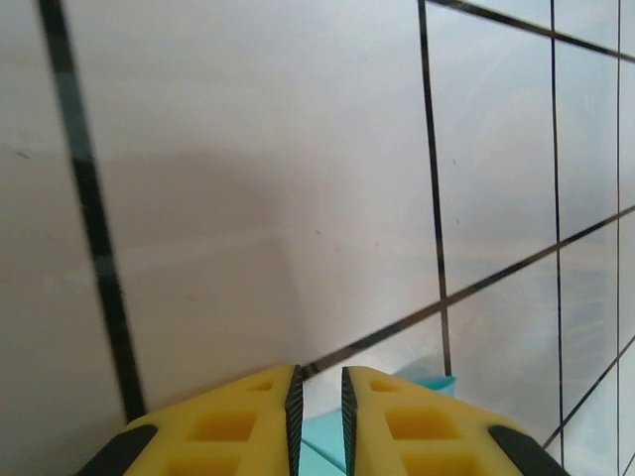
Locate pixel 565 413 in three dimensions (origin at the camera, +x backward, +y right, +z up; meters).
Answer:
(-0.214, 0.137, -0.095)

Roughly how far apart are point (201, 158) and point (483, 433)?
0.231 feet

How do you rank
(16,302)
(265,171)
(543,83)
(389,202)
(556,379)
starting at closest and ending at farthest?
(16,302)
(265,171)
(389,202)
(543,83)
(556,379)

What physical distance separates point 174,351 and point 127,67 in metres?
0.054

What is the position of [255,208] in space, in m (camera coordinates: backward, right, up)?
(-0.088, -0.013, 0.007)

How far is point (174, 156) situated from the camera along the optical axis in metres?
0.076

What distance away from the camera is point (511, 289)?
16.6 centimetres

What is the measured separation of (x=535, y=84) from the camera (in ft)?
0.560

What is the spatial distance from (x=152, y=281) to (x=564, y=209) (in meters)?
0.201

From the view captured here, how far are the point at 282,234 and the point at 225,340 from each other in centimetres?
2.7

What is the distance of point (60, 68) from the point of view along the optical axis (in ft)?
0.209

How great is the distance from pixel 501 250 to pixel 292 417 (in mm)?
117

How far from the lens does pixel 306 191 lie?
96 mm

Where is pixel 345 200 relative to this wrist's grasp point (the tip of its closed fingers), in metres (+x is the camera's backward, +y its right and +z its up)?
(-0.011, 0.007, 0.045)

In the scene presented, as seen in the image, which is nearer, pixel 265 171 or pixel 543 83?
pixel 265 171

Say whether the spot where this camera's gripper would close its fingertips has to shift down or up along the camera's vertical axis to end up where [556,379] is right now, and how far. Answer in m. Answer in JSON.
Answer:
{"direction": "down", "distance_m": 0.039}

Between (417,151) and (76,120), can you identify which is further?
(417,151)

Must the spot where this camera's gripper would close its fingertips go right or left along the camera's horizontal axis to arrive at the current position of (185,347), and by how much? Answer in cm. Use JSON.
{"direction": "left", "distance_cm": 2.8}

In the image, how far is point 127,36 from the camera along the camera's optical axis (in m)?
0.070

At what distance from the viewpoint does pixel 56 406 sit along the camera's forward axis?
6.6 cm

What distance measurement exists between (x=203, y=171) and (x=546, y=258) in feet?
0.565

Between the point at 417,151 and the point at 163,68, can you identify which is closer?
the point at 163,68

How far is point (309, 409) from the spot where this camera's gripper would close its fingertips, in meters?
0.012

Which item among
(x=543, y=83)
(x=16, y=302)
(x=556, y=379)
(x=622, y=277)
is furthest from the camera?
(x=622, y=277)

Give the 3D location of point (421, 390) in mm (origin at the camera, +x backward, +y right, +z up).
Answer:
(-76, 21, -29)

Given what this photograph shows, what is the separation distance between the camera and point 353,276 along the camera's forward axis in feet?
0.353

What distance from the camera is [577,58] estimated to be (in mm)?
199
